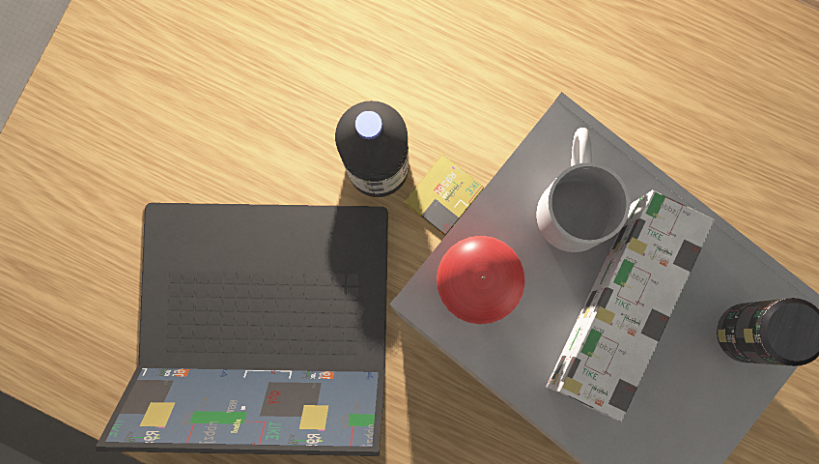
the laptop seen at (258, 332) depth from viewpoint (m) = 1.5
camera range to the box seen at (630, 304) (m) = 0.9
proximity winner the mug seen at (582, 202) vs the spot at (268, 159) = mug seen at (582, 202)
